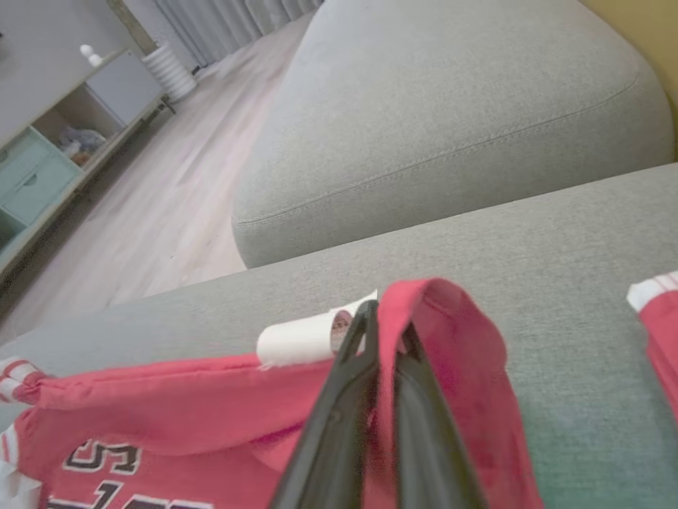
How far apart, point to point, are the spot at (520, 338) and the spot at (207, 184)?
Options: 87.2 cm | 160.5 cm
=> 160.5 cm
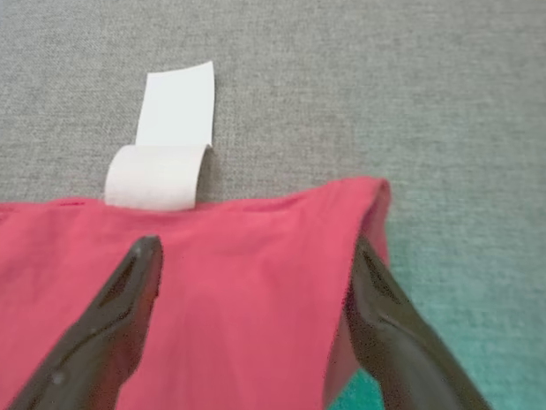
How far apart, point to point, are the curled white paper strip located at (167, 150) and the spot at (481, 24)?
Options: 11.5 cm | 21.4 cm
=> 11.5 cm
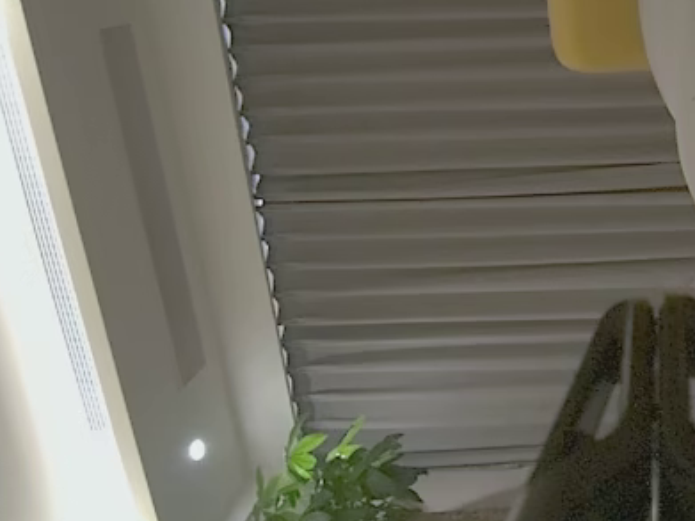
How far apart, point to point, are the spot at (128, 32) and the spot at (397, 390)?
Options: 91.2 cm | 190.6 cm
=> 190.6 cm
